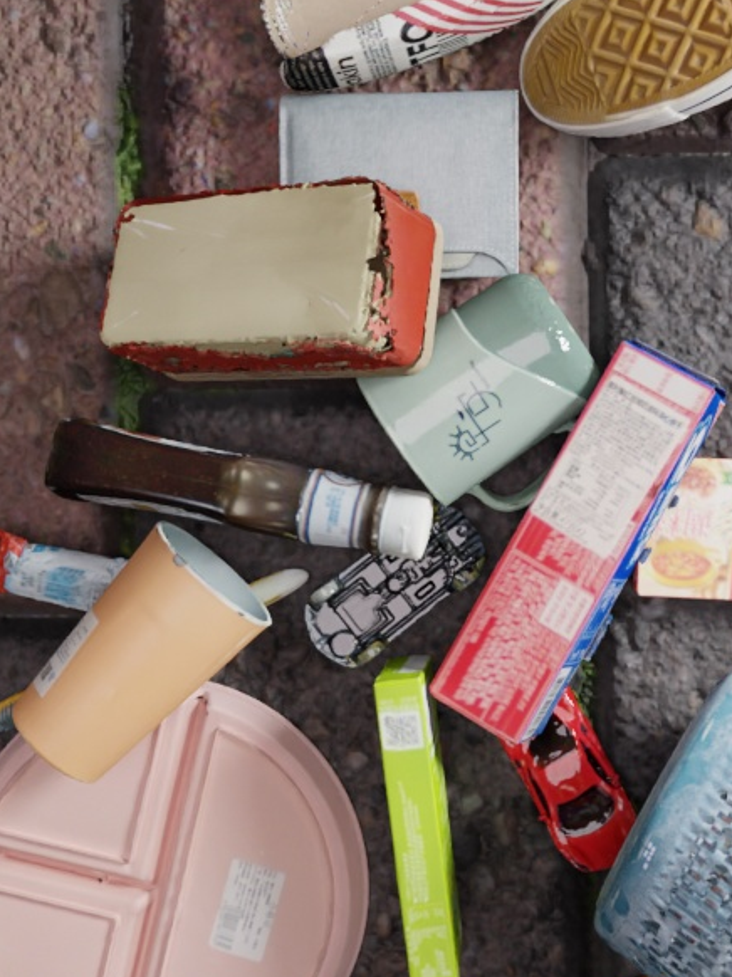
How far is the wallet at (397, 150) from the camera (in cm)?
82.7
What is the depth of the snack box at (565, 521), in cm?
78.6
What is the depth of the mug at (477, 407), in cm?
80.5
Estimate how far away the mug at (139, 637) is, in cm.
79.2
